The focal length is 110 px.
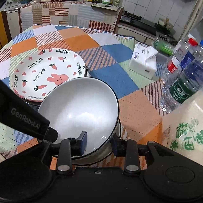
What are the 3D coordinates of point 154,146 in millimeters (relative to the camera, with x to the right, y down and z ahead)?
(43, 35, 81)

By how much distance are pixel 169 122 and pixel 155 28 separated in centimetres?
139.6

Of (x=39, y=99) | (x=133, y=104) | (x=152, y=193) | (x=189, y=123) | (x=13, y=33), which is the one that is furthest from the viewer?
(x=13, y=33)

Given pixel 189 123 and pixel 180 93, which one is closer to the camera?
pixel 189 123

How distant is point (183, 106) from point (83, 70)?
252mm

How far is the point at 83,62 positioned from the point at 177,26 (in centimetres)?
167.4

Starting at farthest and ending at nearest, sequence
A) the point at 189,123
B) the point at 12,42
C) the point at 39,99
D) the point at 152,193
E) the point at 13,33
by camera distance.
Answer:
1. the point at 13,33
2. the point at 12,42
3. the point at 39,99
4. the point at 189,123
5. the point at 152,193

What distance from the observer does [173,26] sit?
1.167 metres

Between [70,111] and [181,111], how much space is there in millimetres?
213

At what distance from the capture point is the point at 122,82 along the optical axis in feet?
1.164

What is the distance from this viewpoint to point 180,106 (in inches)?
8.72

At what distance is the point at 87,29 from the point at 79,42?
0.155 meters

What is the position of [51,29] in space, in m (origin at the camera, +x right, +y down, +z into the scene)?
(-0.266, -0.401, 0.505)

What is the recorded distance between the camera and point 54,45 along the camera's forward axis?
41.3 cm

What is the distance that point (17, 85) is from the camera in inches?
9.36

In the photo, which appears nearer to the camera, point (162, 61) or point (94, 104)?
point (94, 104)

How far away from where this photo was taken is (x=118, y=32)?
116.9 cm

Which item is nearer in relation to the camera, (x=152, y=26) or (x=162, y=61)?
(x=162, y=61)

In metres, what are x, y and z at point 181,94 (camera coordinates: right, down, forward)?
(0.205, -0.022, 0.249)

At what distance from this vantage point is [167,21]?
102.6cm

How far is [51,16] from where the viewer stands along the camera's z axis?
105.7cm

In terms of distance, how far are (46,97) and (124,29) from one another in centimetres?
130.0

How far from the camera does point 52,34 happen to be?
470mm
